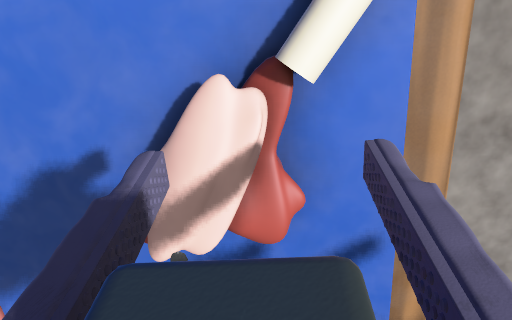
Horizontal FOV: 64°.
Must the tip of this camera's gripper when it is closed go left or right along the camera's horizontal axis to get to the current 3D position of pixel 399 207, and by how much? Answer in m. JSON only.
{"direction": "right", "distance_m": 0.038}

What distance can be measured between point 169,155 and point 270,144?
65mm

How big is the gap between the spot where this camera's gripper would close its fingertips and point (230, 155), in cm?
7.9

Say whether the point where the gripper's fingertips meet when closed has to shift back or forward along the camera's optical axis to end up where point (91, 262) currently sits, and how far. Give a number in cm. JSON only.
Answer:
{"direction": "back", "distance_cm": 6.5}

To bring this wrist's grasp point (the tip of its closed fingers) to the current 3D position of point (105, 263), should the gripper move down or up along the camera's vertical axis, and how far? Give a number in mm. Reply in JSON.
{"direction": "down", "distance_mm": 26}

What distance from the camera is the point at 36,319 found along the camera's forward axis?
0.09 metres

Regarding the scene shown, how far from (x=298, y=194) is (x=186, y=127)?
87mm

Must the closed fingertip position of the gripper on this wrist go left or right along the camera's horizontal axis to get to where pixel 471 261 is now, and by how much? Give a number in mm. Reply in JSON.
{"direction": "right", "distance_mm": 46}

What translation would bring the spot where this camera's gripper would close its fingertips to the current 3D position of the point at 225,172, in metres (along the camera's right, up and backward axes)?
(-0.022, -0.006, -0.080)

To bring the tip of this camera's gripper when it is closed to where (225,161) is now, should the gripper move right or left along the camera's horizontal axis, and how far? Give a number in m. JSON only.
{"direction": "left", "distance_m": 0.022}

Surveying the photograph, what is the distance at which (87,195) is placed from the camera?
0.32 m

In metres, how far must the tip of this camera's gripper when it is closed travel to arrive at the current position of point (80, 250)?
0.08

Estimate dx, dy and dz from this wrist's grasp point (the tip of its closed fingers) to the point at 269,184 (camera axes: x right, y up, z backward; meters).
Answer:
(0.006, -0.015, -0.101)

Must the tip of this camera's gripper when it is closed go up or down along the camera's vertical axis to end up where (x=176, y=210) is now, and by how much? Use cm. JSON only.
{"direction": "down", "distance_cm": 2.9}

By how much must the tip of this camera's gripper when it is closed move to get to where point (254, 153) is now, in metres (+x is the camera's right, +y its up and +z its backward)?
(-0.004, 0.005, -0.080)

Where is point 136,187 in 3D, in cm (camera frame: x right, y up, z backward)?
(-4.1, -0.9, -13.9)

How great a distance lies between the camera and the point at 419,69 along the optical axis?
272mm

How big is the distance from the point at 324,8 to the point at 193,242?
16.0cm

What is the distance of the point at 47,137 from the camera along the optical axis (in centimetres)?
30.0

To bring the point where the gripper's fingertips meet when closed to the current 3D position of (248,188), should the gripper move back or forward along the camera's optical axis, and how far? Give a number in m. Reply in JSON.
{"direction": "forward", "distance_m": 0.103}
